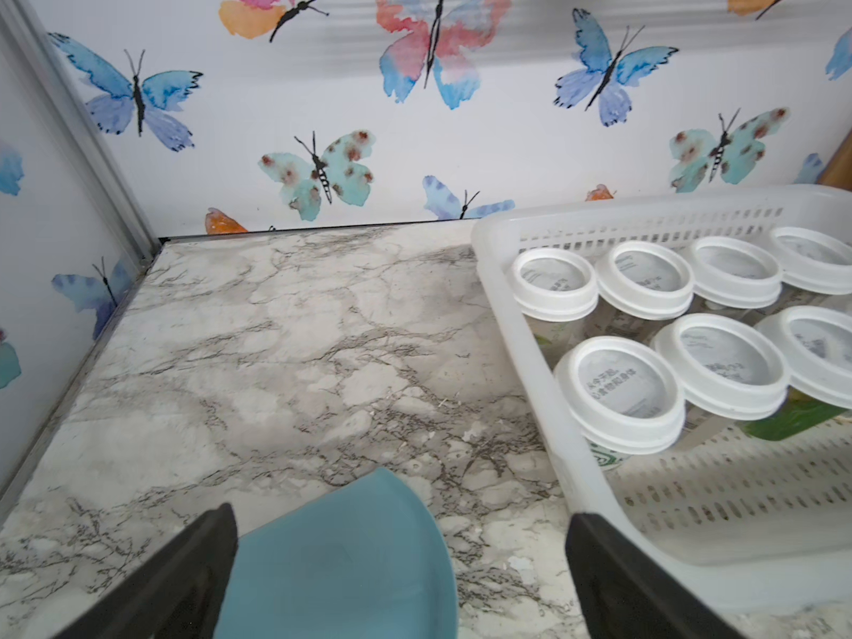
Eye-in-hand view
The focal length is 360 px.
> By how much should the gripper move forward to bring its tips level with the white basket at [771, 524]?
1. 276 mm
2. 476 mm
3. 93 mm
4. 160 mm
3.
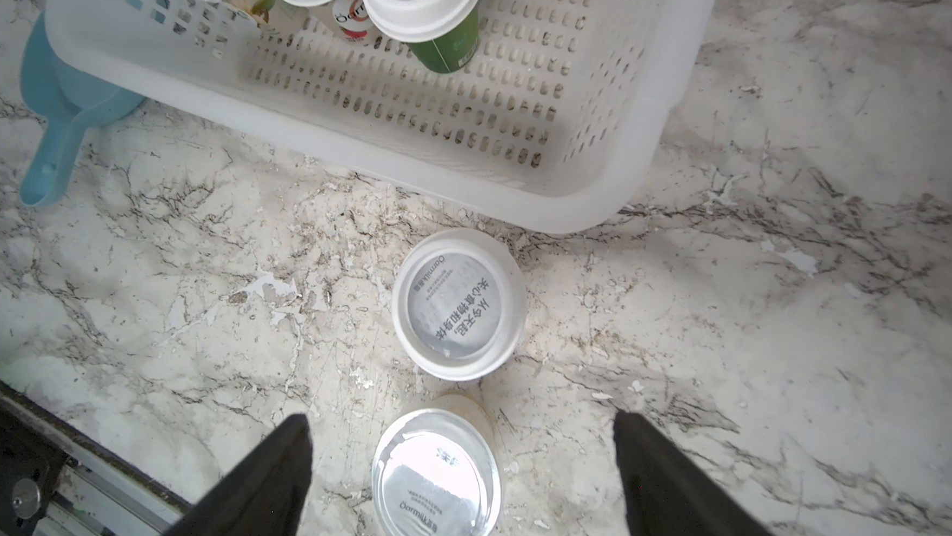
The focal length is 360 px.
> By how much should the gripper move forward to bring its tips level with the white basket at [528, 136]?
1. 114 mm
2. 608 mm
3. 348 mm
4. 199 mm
4.
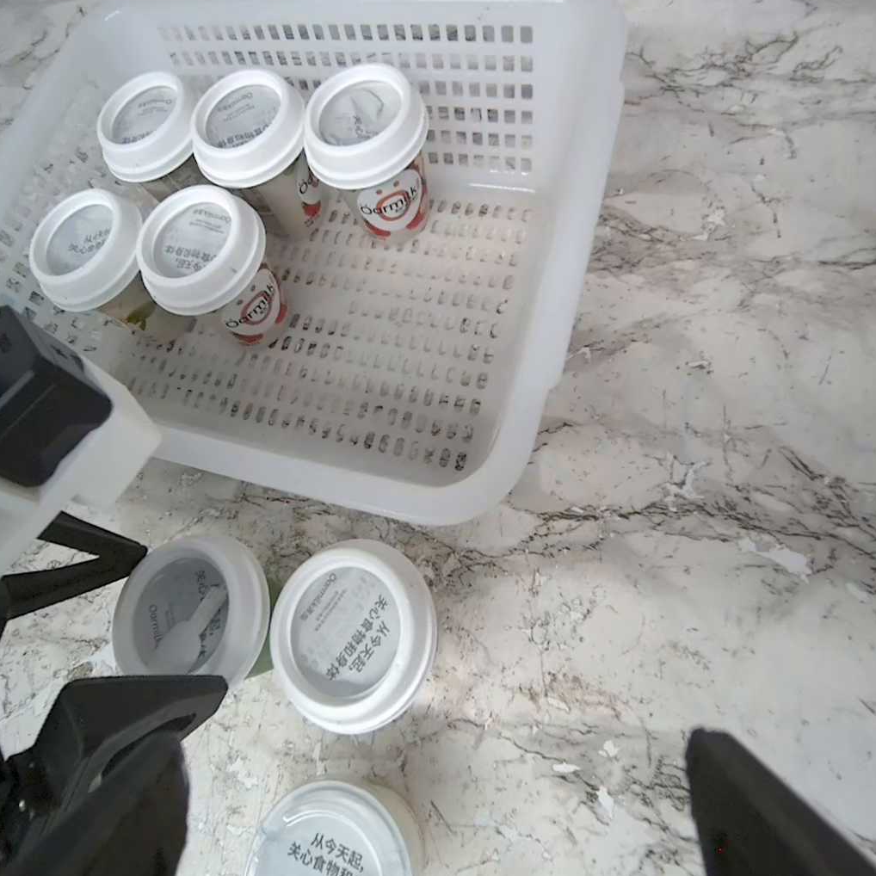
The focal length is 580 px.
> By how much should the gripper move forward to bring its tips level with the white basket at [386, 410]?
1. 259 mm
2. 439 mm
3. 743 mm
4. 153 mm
1.
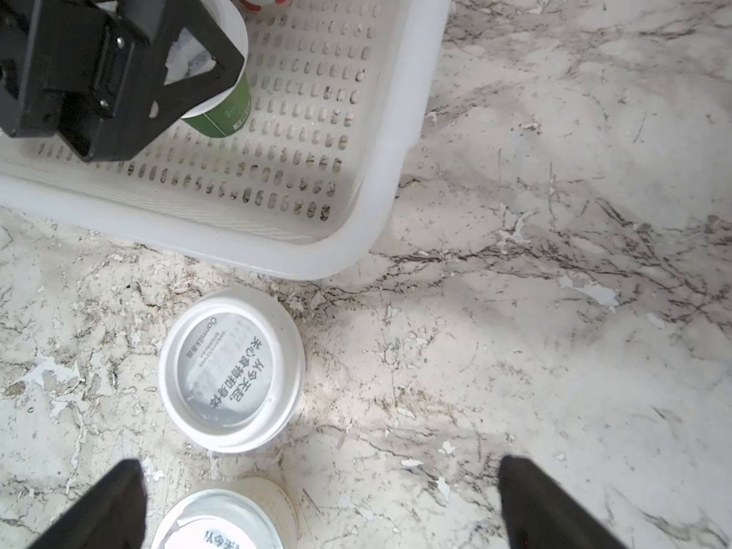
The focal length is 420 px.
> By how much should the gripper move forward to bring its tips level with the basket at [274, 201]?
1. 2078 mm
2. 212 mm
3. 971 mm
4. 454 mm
2.
